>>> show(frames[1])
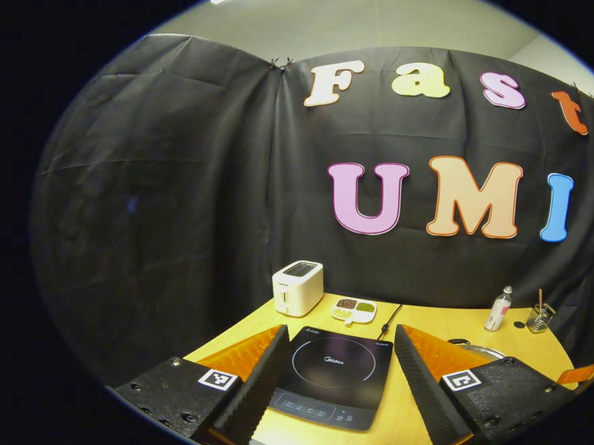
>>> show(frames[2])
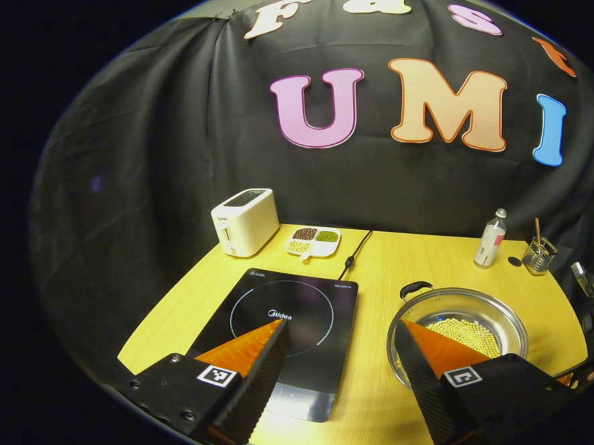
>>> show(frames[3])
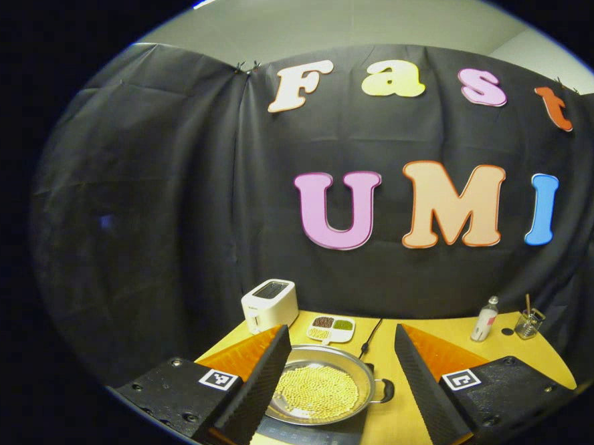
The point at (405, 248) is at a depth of six hundred thirty-four millimetres.
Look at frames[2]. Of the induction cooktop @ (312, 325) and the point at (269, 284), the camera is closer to the induction cooktop @ (312, 325).
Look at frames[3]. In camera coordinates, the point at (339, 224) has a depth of seven hundred twenty-nine millimetres.
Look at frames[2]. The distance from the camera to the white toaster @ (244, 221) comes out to five hundred eighty-one millimetres.
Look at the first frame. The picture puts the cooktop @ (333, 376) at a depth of three hundred forty-seven millimetres.
